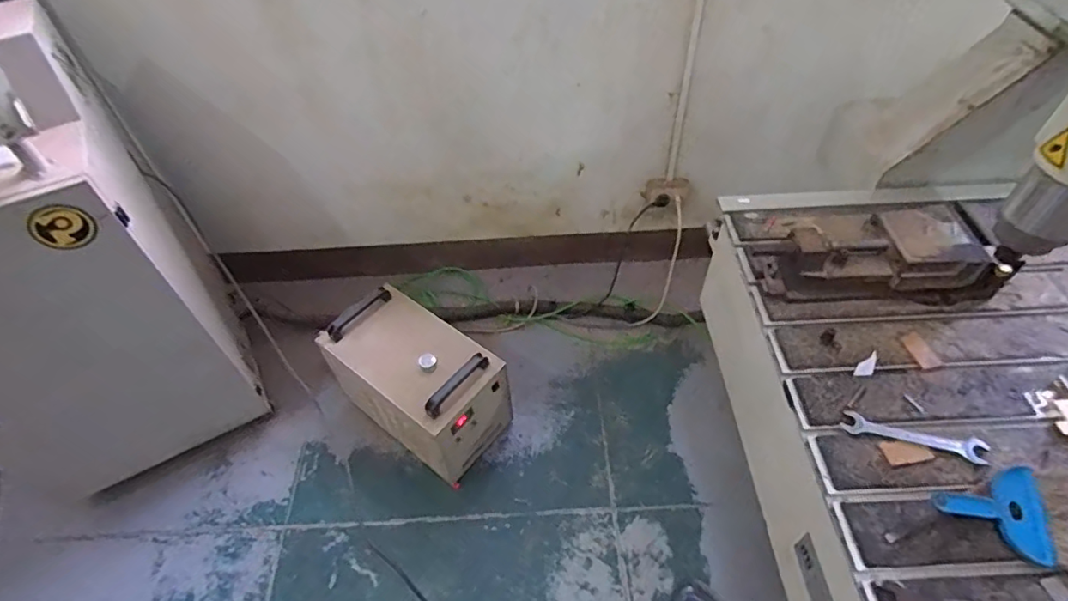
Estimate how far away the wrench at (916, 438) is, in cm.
82.0
